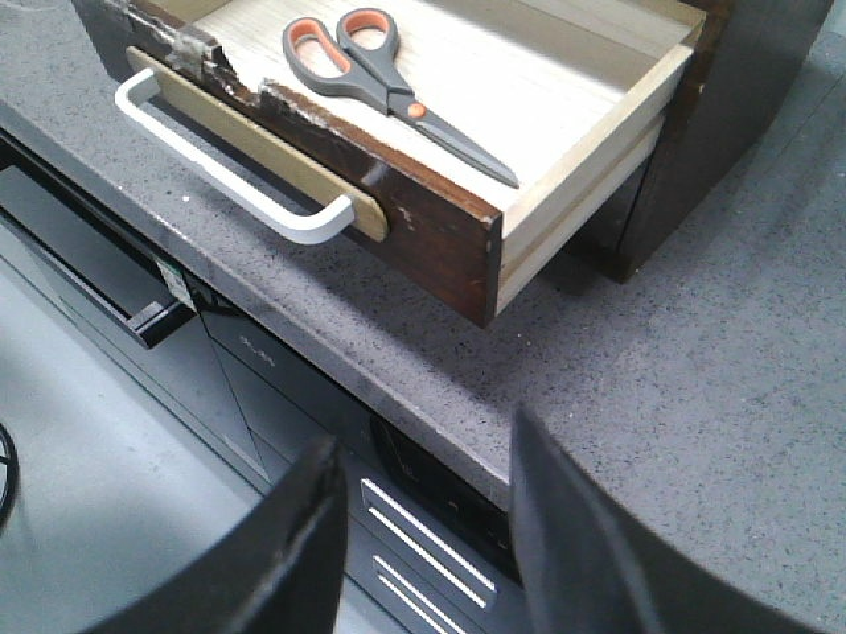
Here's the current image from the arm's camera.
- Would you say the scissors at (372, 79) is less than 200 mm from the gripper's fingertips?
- No
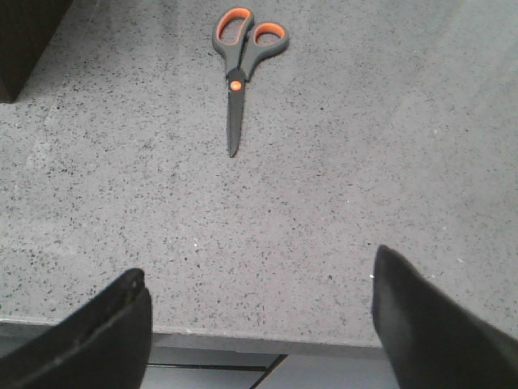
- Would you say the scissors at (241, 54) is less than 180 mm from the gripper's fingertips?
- No
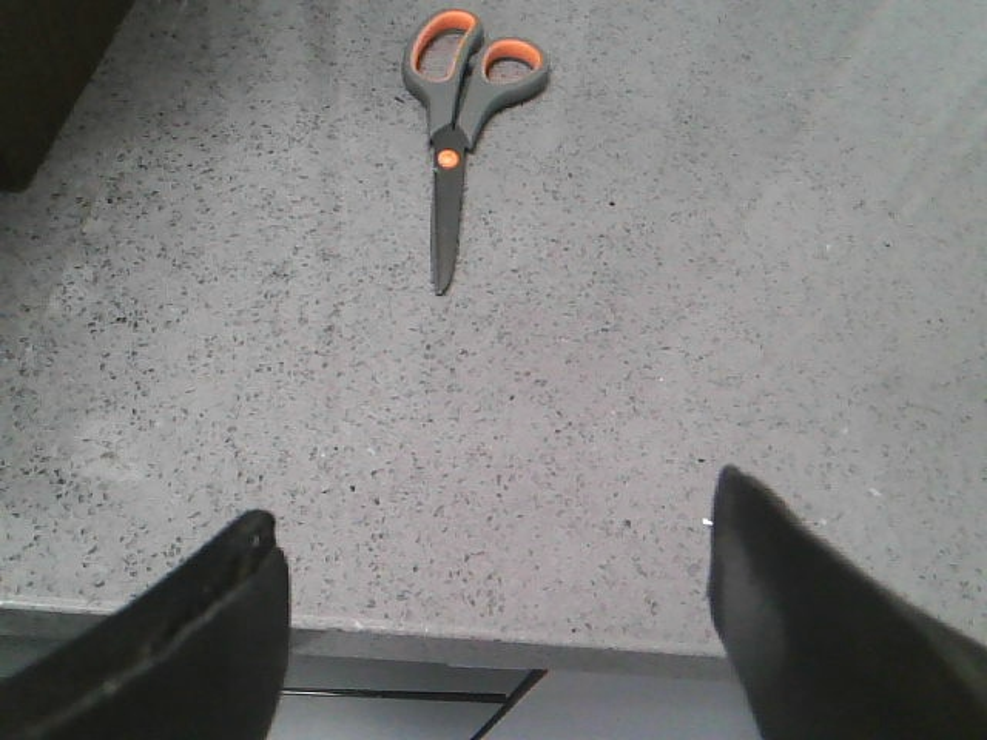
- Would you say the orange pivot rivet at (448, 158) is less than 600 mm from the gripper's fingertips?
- Yes
